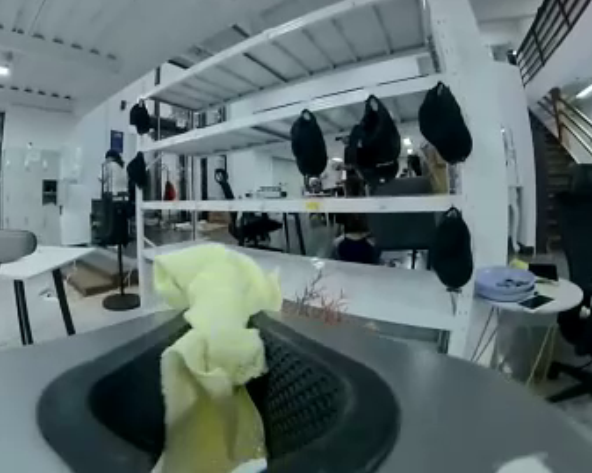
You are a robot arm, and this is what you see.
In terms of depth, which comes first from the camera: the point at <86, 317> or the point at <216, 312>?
point at <216, 312>

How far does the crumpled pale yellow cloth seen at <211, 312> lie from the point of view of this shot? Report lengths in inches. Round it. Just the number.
4

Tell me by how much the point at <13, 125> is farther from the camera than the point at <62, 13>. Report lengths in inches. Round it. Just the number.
42

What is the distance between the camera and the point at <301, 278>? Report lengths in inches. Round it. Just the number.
54

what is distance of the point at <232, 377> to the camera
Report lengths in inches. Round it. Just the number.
4

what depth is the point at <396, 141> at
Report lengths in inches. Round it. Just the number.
35

